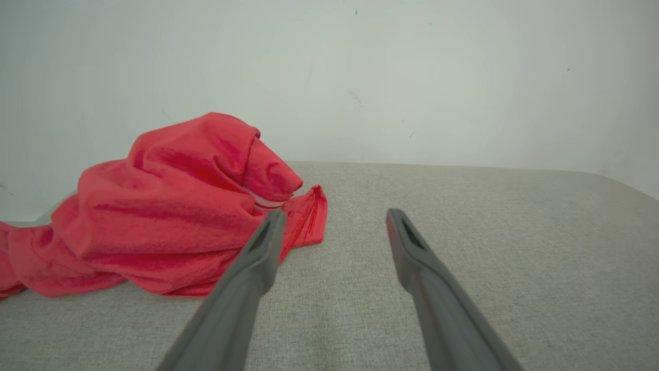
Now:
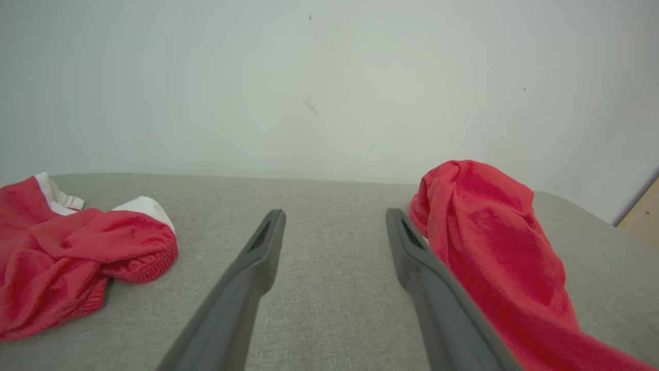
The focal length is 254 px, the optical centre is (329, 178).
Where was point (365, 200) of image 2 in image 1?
[417, 174]
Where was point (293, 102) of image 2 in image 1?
[339, 89]
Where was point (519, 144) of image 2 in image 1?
[566, 125]
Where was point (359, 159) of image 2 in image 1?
[401, 143]
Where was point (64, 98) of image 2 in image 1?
[141, 93]
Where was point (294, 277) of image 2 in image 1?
[366, 232]
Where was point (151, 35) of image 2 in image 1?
[216, 33]
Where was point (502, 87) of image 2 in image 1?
[549, 65]
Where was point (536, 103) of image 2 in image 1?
[585, 81]
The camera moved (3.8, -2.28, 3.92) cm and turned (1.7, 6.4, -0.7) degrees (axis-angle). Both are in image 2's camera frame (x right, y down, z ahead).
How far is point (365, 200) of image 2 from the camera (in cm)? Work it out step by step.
Same point in image 1: (417, 174)
Lens distortion: small
With the camera's turn undone = (417, 174) rotated by (-1.7, -6.4, 0.7) degrees = (386, 182)
Shift in x = 386 - 365 = 21 px
Pixels from centre = 386 - 329 = 57 px
Depth = (focal length · move right - pixels from centre · move ahead) / shift = (254 · 3.8 - 57 · 3.92) / 21 = (965.2 - 223.44) / 21 = 741.76 / 21 = 35.3 cm
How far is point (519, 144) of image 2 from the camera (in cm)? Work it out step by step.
Same point in image 1: (566, 125)
Lens distortion: too large to triangulate
Estimated depth ≈ 72.5 cm
